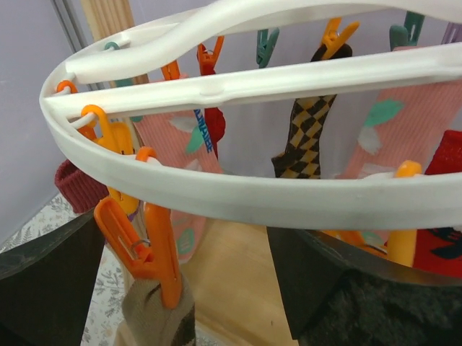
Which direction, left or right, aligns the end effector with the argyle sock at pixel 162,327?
left
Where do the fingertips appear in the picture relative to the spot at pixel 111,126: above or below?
below
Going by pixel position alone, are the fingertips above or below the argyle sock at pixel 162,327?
above
